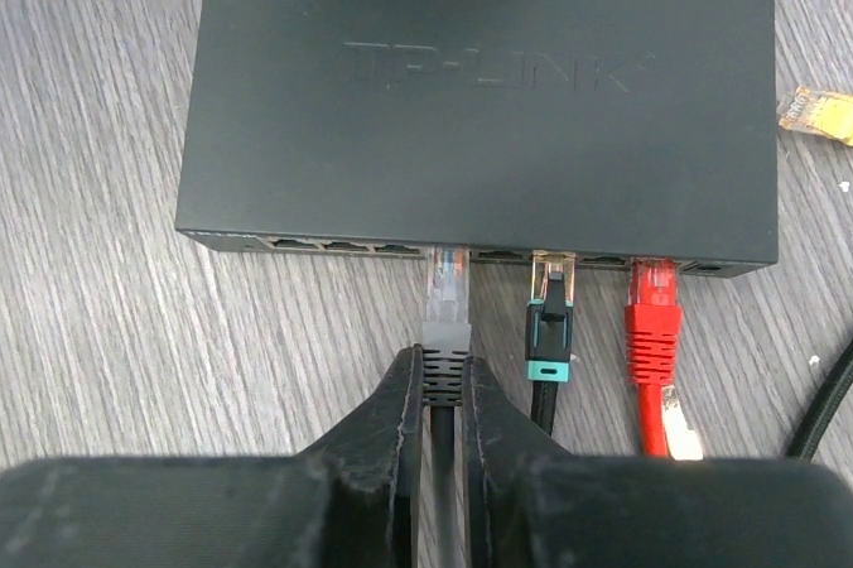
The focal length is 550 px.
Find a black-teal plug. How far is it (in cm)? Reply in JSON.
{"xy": [549, 331], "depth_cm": 14.7}
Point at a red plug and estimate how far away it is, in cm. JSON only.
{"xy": [652, 322], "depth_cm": 15.1}
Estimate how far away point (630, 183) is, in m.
0.142
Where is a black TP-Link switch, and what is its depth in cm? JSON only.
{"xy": [481, 120], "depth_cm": 14.3}
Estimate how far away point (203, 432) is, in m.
0.161
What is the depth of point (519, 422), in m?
0.095
